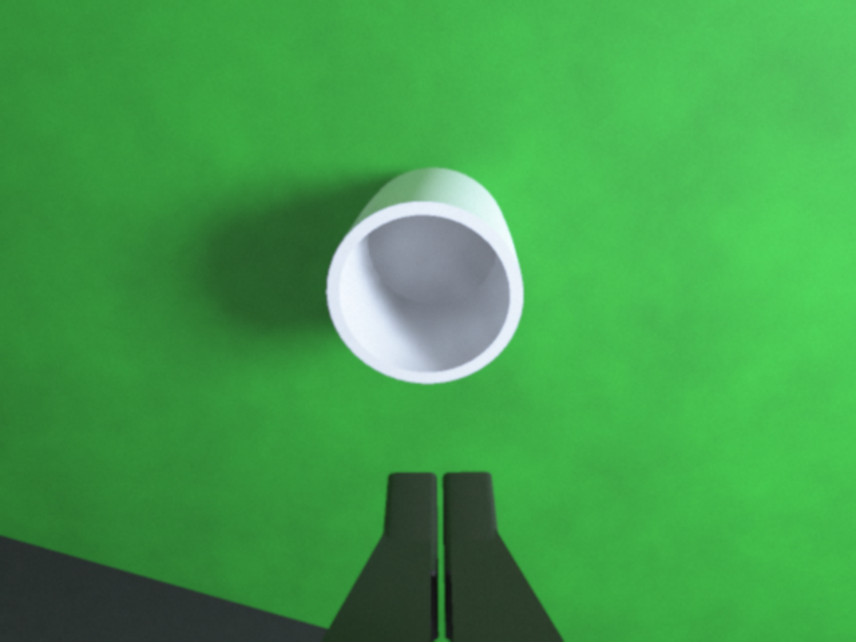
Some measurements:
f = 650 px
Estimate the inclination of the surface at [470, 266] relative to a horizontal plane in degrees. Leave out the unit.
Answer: 0
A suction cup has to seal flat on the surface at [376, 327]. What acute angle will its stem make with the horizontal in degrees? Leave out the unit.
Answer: 1
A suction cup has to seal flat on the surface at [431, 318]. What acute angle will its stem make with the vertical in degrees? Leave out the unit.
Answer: 87
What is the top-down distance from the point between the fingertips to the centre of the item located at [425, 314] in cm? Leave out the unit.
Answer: 0.9
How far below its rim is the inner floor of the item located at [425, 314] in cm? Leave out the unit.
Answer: 5.5
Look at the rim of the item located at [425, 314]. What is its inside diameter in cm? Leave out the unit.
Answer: 5.6
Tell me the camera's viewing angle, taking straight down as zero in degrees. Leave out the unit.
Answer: 25
